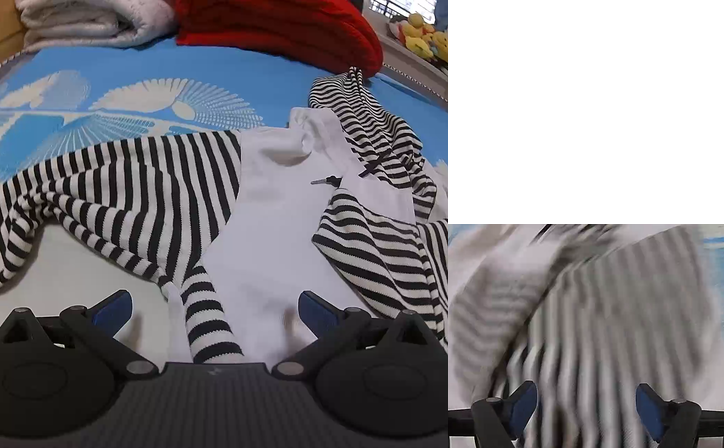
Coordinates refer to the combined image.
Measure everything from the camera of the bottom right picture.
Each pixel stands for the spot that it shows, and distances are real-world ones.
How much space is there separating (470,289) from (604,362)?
8.04 inches

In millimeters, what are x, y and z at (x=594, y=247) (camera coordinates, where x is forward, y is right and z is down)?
(299, 10, -103)

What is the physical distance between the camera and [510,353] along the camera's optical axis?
25.0 centimetres

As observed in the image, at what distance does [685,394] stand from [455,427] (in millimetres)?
164

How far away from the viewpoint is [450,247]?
1.282 ft

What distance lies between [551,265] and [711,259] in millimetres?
182

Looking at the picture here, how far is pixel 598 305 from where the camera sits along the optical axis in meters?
0.255

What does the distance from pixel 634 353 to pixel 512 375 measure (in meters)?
0.110

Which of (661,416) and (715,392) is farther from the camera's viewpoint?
(715,392)

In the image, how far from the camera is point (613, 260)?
0.279m

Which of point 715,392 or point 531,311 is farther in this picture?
point 531,311

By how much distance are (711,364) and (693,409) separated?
0.128 m

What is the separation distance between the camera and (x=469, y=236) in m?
0.390

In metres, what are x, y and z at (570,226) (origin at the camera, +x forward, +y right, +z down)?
(0.333, -0.020, -0.144)

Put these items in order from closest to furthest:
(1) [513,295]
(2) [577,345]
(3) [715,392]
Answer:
(3) [715,392] < (2) [577,345] < (1) [513,295]

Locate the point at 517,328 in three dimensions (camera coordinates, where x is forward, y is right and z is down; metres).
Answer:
(0.263, -0.069, -0.007)

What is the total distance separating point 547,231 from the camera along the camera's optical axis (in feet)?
1.145

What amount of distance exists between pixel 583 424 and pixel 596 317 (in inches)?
3.92

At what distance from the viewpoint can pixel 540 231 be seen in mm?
356

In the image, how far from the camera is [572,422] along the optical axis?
0.202 m

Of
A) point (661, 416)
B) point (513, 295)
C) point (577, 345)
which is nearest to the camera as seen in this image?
point (661, 416)

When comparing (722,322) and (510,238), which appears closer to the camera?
(722,322)

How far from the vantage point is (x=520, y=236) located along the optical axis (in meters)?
0.368
